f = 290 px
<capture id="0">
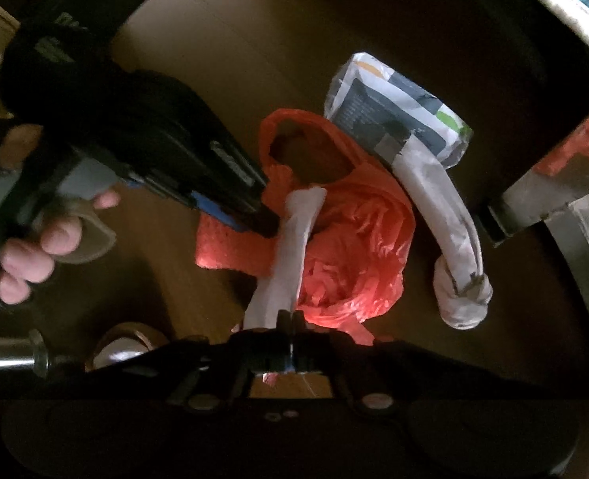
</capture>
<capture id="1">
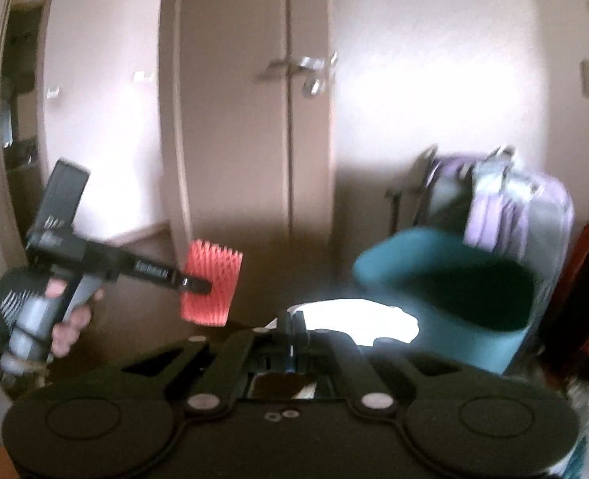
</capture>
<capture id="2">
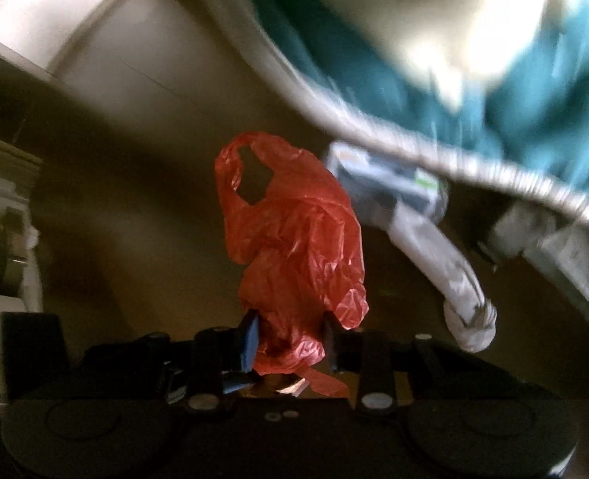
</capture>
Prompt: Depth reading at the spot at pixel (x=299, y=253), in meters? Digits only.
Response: 0.141

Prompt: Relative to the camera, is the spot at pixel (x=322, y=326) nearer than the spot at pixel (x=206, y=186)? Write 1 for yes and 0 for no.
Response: 1

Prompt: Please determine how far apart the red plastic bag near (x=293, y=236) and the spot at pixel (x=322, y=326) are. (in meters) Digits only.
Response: 0.045

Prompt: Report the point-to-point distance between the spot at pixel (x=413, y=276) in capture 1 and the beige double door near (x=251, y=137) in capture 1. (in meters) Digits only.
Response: 0.657

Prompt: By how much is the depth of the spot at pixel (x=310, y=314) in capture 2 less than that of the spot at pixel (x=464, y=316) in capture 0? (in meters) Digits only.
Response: 0.045

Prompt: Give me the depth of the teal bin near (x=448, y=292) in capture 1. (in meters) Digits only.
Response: 0.445

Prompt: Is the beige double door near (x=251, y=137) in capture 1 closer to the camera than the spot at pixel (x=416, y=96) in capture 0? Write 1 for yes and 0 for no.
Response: 0

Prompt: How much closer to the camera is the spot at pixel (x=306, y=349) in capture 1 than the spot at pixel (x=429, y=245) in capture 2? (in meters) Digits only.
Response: 0.137

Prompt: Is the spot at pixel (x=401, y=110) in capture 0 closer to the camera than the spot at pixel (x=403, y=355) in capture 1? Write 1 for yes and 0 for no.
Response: 0

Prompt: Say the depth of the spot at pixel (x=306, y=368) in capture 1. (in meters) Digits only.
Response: 0.097

